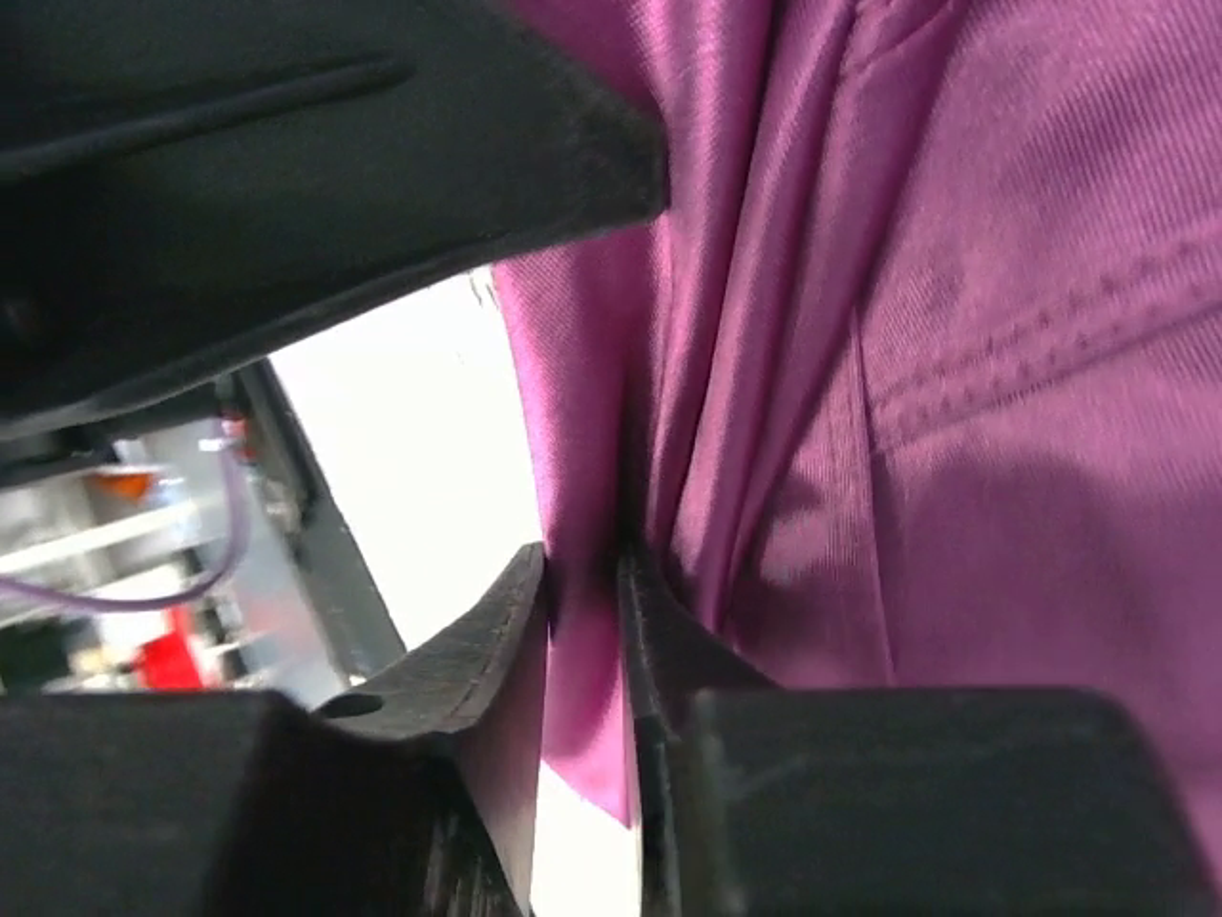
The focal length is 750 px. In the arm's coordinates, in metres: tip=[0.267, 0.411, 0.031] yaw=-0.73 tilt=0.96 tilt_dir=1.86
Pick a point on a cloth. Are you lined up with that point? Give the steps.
Cloth: pixel (892, 386)
Going straight down, the gripper lands at: (638, 538)
Gap right in the picture: about 0.053 m
Gap up in the picture: about 0.047 m
Picture right, in the arm's axes = (cos(yaw), sin(yaw)) = (cos(-0.73), sin(-0.73)) = (0.745, -0.667)
Picture up, in the arm's axes = (-sin(yaw), cos(yaw)) = (0.667, 0.745)
Move = gap right * picture right + gap up * picture up = 0.053 * (0.745, -0.667) + 0.047 * (0.667, 0.745) = (0.071, 0.000) m
Goal = tip + move = (0.267, 0.411) + (0.071, 0.000) = (0.338, 0.411) m
Distance to move = sqrt(0.071^2 + 0.000^2) = 0.071 m
Lined up (within 0.02 m)? 0.071 >= 0.02, so no
